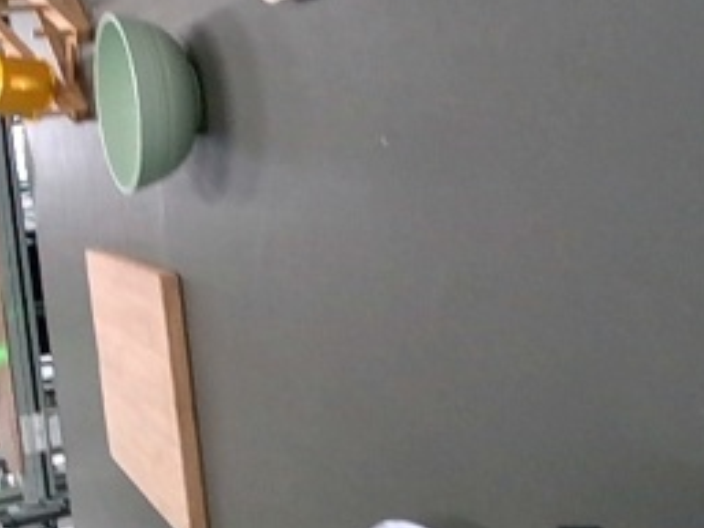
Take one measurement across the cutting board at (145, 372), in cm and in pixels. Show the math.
Actual span ≈ 24.3 cm
Endpoints: (131, 261), (163, 516)
Span in pixels = √((163 - 131)² + (516 - 261)²) = 257 px
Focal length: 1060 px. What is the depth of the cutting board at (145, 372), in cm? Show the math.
Distance from the camera = focal length · actual span / span in pixels = 1060 · 24.3 / 257 = 100.2 cm
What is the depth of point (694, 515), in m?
0.35
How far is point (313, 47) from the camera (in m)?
0.58
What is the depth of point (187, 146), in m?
0.78
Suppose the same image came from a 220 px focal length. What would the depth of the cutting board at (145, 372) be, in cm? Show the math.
Distance from the camera = focal length · actual span / span in pixels = 220 · 24.3 / 257 = 20.8 cm
